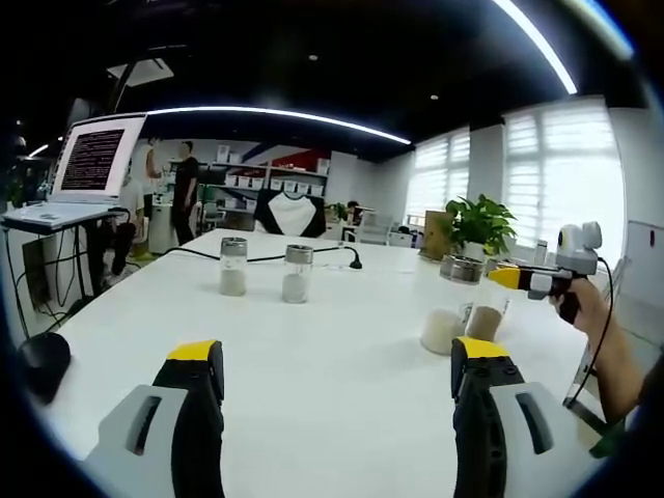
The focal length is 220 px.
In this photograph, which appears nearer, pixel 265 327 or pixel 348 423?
pixel 348 423

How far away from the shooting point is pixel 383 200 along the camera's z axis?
203.85 inches

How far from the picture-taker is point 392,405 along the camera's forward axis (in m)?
0.147

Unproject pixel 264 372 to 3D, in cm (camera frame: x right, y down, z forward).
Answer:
(-6.9, 11.5, 16.7)

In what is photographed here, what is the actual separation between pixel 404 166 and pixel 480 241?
4028 millimetres

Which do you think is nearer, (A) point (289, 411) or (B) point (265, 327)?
(A) point (289, 411)

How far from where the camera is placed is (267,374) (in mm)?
167

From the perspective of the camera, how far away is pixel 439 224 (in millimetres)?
960

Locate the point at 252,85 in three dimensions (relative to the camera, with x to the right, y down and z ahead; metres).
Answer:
(-1.329, -2.469, 2.473)

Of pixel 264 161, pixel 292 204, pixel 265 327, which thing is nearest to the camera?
pixel 265 327

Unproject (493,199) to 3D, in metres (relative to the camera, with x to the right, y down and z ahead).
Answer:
(1.929, -0.591, 2.198)

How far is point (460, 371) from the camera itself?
3.24 inches

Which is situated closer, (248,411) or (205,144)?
(248,411)

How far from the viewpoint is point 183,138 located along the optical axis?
148.35 inches

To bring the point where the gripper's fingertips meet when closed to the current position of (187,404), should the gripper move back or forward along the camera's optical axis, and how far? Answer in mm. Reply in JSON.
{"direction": "back", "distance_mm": 80}

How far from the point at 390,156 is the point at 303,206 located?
14.428ft

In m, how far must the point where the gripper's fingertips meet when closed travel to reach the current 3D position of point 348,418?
0.082

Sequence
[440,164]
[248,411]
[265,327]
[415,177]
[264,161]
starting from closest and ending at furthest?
[248,411]
[265,327]
[440,164]
[415,177]
[264,161]

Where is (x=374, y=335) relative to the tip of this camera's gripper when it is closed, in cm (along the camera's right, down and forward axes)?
(4.8, 6.6, 14.4)

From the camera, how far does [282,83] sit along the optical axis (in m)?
2.489

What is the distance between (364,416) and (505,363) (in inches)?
4.62

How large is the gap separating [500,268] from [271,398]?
31.5 cm

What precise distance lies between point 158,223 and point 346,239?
2.773 metres

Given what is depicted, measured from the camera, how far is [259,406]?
0.126 m

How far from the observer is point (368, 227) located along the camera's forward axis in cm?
270.6

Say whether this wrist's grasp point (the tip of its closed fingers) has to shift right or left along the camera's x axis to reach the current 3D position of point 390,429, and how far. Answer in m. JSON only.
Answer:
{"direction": "right", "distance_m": 0.041}

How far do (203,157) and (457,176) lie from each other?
17.198 feet
